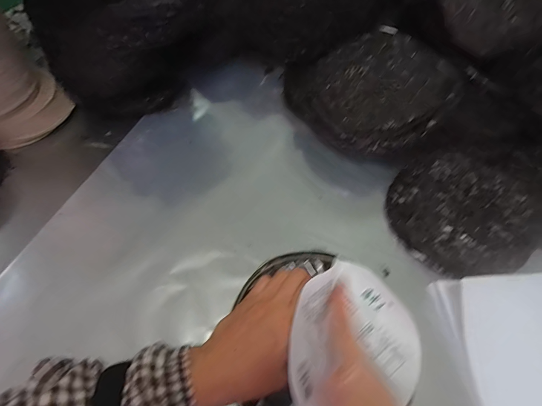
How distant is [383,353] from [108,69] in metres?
0.520

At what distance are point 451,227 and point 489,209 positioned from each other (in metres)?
0.065

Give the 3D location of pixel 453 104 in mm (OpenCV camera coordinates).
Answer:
(282, -154, 514)

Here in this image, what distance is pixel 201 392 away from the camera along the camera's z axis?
0.283m

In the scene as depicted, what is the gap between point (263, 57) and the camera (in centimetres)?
66.0

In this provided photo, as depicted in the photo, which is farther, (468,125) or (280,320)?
(468,125)

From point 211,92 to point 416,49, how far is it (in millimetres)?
386

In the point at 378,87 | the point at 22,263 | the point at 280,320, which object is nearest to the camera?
the point at 280,320

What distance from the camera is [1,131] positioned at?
0.513 metres

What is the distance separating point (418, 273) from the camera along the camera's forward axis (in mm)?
487

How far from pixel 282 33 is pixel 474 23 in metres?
0.335

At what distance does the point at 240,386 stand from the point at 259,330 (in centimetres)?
4.5

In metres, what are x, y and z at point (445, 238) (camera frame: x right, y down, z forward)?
(0.254, 0.049, 0.503)

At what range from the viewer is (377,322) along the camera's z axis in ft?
1.202

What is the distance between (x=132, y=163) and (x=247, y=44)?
1.043 ft

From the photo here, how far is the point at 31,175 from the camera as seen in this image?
1.759 ft

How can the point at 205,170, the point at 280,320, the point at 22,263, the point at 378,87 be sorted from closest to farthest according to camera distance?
the point at 280,320 < the point at 22,263 < the point at 378,87 < the point at 205,170

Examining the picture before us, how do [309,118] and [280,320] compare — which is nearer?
[280,320]

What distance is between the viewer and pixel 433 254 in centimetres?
49.7

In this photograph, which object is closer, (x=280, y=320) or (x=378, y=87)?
(x=280, y=320)

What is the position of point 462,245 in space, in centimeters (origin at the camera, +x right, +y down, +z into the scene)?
(27.3, 5.8, 49.4)

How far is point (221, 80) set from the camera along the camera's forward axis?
0.666 meters

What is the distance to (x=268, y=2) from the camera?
0.587m
